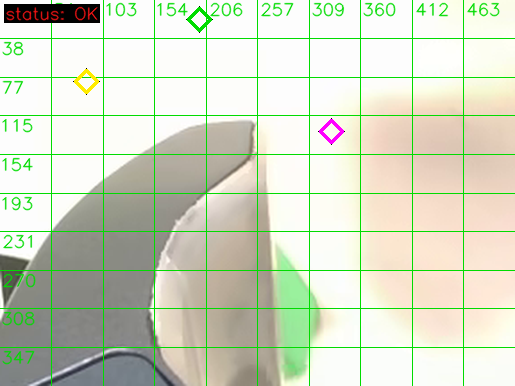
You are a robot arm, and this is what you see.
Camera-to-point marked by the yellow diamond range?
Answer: ~23.5cm
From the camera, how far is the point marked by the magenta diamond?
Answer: ~22.8cm
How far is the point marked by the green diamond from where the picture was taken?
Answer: ~21.8cm
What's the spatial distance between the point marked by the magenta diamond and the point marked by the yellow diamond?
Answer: ~8.4cm
